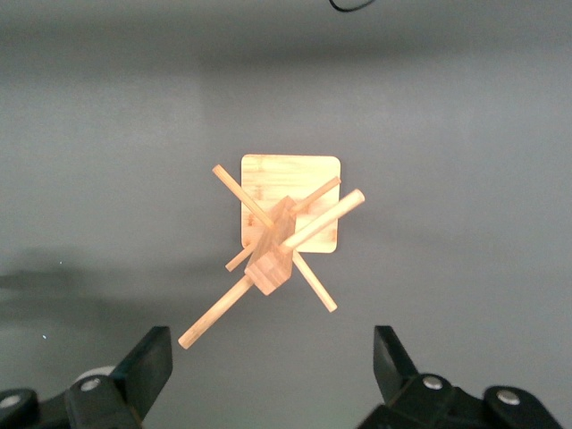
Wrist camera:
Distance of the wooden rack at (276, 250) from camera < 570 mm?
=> Yes
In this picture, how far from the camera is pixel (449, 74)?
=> It's 551 mm away.
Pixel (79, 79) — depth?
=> The depth is 572 mm.
